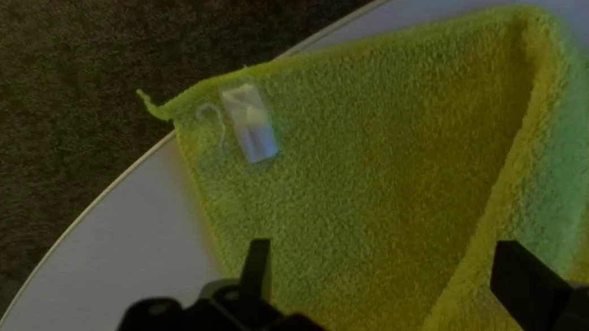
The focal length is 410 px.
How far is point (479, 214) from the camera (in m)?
0.210
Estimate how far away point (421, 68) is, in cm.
18.7
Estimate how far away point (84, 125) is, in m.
1.121
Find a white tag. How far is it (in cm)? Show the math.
Pixel: (249, 123)
Endpoints: (238, 87), (266, 159)
Span in pixels = √((266 − 238)² + (159 − 87)²) = 77 px
True span ≈ 3.8 cm
Distance from the camera = focal length × true span / span in pixels = 410 × 3.8 / 77 = 20.2 cm
